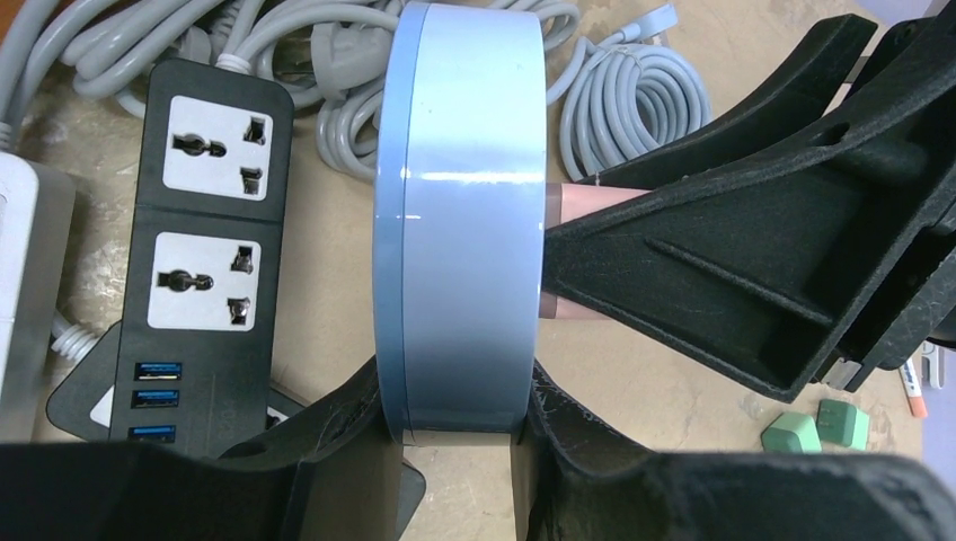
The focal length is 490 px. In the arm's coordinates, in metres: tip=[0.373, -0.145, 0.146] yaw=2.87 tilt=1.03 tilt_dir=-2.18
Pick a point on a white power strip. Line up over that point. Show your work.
White power strip: pixel (37, 191)
Spot straight below the gripper: (351, 345)
Error right in the image ≈ -0.123 m
Error up in the image ≈ 0.055 m
Image right, in the arm's axes = (cos(yaw), sin(yaw)) = (cos(2.87), sin(2.87)) = (-0.963, 0.268)
Image up, in the arm's axes = (-sin(yaw), cos(yaw)) = (-0.268, -0.963)
Move = error right × image right + error up × image up = -0.123 × (-0.963, 0.268) + 0.055 × (-0.268, -0.963) = (0.104, -0.086) m
Goal = tip + move = (0.373, -0.145) + (0.104, -0.086) = (0.477, -0.231) m
Distance to move = √(0.104² + (-0.086)²) = 0.135 m
Lined up before the move (within 0.02 m)? 0.135 ≥ 0.02, so no
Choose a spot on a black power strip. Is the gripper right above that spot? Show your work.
Black power strip: pixel (191, 397)
Spot straight below the gripper: (351, 345)
Error right in the image ≈ -0.072 m
Error up in the image ≈ -0.016 m
Image right, in the arm's axes = (cos(yaw), sin(yaw)) = (cos(2.87), sin(2.87)) = (-0.963, 0.268)
Image up, in the arm's axes = (-sin(yaw), cos(yaw)) = (-0.268, -0.963)
Move = error right × image right + error up × image up = -0.072 × (-0.963, 0.268) + (-0.016) × (-0.268, -0.963) = (0.074, -0.004) m
Goal = tip + move = (0.373, -0.145) + (0.074, -0.004) = (0.447, -0.149) m
Distance to move = √(0.074² + (-0.004)²) = 0.074 m
Lined up (within 0.02 m)? 0.074 ≥ 0.02, so no
